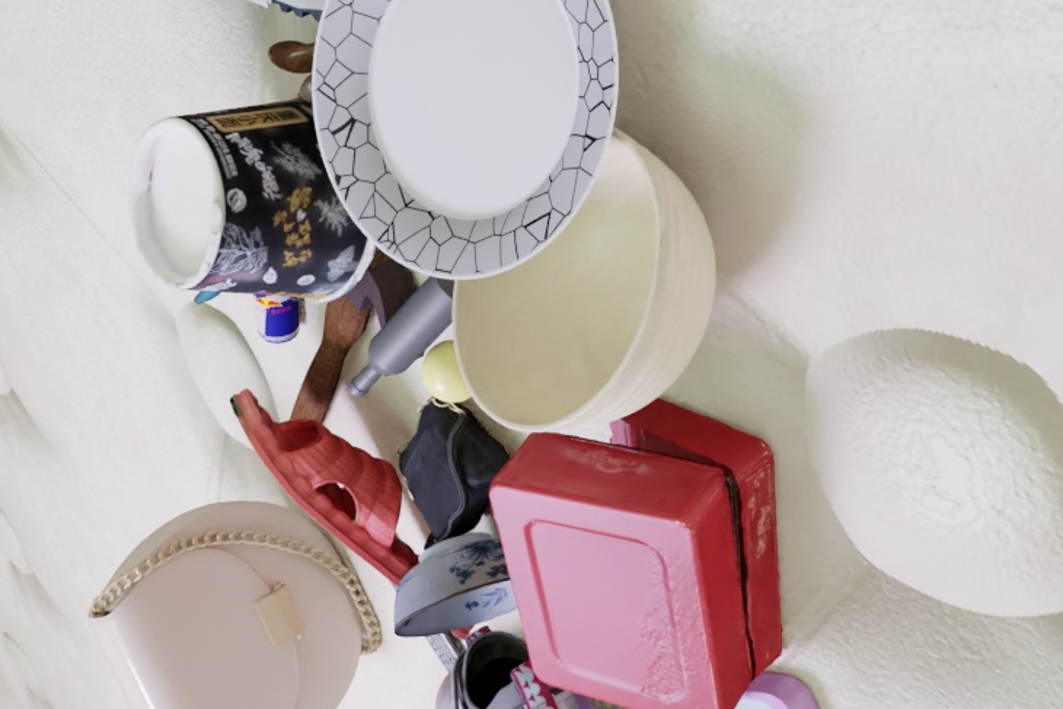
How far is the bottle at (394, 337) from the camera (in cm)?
84.5
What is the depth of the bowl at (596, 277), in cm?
65.1
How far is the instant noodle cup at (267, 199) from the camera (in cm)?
83.7
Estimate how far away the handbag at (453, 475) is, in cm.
89.9
